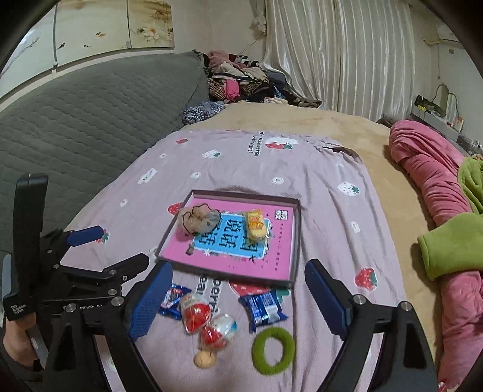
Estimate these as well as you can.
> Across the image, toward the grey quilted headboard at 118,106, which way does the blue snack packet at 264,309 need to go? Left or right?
left
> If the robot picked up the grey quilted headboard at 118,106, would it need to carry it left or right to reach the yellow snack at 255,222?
right
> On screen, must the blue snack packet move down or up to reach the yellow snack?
up
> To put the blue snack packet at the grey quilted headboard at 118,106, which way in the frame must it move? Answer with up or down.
up
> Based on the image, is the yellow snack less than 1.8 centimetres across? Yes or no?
no
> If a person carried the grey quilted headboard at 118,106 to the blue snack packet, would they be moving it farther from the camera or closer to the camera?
closer
